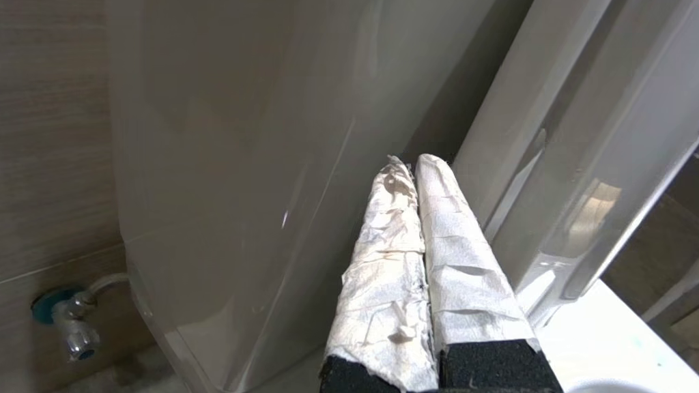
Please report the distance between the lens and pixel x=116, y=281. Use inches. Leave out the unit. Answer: 21.6
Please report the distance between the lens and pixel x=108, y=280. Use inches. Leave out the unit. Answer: 21.4
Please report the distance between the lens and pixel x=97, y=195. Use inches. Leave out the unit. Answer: 18.2
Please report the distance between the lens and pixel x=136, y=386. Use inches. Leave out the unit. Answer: 27.0
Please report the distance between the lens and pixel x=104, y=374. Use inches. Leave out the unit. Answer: 27.0
